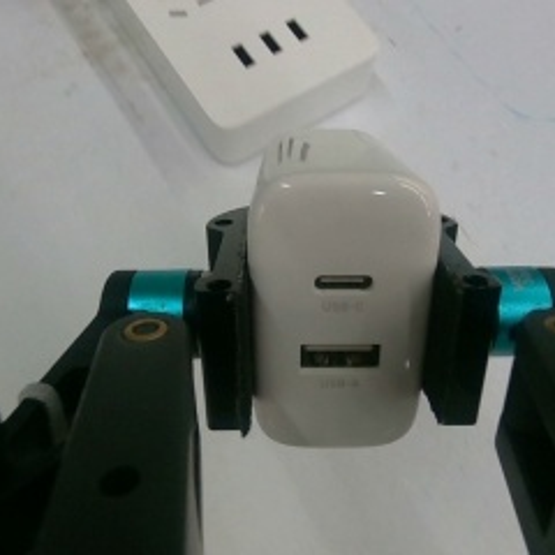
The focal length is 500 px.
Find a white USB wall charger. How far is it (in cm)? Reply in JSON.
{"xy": [341, 306], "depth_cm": 8.9}
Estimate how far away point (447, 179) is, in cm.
24.0
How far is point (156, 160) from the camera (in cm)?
23.1
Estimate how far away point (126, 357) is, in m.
0.07
